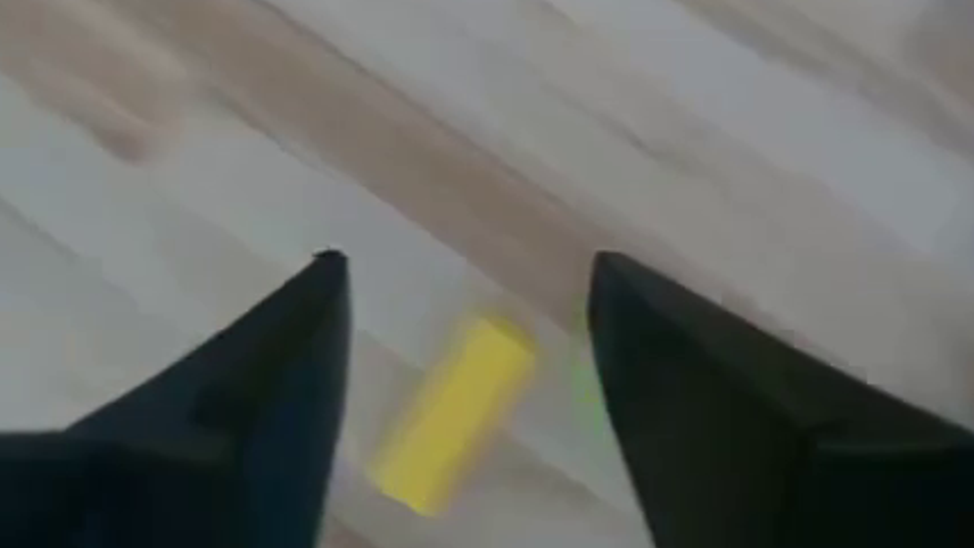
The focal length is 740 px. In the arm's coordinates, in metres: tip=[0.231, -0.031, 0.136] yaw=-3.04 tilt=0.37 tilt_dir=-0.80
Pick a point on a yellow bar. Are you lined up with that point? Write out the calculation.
Yellow bar: at (451, 414)
Spot straight below the gripper: (534, 191)
Gap right in the picture ~ -0.026 m
Gap up in the picture ~ -0.078 m
Picture right, in the arm's axes = (cos(yaw), sin(yaw)) = (cos(-3.04), sin(-3.04)) = (-0.995, -0.101)
Picture up, in the arm's axes = (-sin(yaw), cos(yaw)) = (0.101, -0.995)
Move = gap right * picture right + gap up * picture up = -0.026 * (-0.995, -0.101) + (-0.078) * (0.101, -0.995) = (0.018, 0.080) m
New position = tip + move = (0.231, -0.031) + (0.018, 0.080) = (0.249, 0.049) m
Distance to move = sqrt(0.018**2 + 0.080**2) = 0.082 m
Lined up (within 0.02 m)? 0.082 >= 0.02, so no
